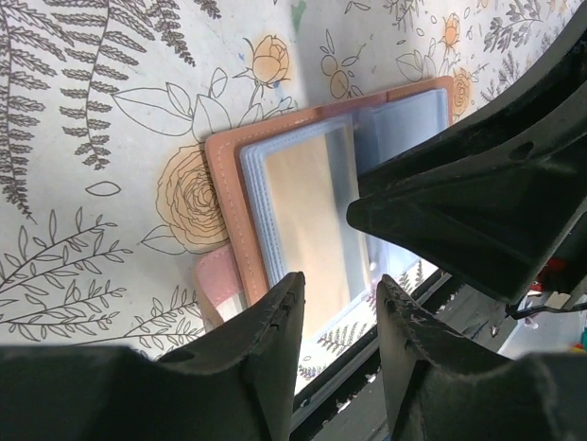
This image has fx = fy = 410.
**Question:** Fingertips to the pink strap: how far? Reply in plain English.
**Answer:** Estimated at 5 cm.

